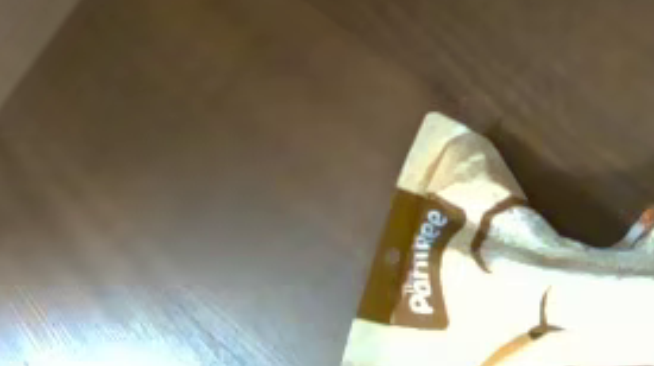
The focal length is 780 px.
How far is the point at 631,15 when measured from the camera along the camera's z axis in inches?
15.55

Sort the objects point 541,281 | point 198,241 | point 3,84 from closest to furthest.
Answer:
point 541,281 < point 198,241 < point 3,84

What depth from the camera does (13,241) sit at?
572 millimetres

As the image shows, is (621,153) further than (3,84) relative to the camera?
No

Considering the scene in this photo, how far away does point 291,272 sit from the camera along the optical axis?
462mm

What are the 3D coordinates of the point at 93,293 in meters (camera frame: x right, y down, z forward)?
(-0.147, 0.069, 0.529)

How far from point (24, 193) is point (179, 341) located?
17.5cm

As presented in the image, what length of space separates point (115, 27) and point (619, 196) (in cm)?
37.6

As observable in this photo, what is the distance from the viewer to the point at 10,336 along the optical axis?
21.80 inches

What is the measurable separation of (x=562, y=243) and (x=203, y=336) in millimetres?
230

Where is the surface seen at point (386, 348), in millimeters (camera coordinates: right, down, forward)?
(31, 81, 391)

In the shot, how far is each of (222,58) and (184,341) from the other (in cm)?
18.0

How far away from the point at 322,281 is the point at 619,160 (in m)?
0.179

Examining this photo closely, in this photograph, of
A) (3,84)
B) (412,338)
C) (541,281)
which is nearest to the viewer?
(541,281)

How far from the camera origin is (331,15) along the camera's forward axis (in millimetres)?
486

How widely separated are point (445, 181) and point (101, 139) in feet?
0.887

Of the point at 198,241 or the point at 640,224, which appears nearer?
the point at 640,224

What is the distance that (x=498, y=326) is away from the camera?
0.365m

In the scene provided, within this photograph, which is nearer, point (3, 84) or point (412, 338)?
point (412, 338)

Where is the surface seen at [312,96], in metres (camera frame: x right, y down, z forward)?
(-0.007, -0.054, 0.480)

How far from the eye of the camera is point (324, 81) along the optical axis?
1.568 feet

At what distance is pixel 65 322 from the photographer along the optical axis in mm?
534

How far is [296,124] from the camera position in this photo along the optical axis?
481 mm
